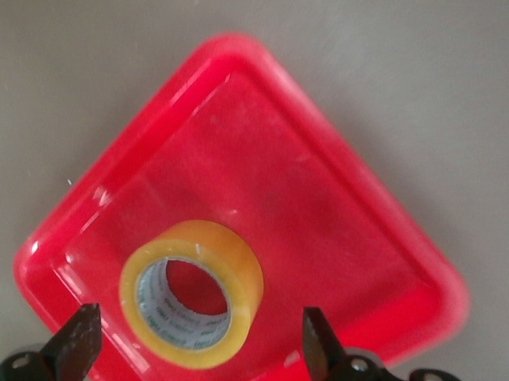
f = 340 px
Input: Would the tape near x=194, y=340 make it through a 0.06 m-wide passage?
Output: no
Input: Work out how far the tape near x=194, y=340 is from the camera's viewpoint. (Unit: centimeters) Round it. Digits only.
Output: 29
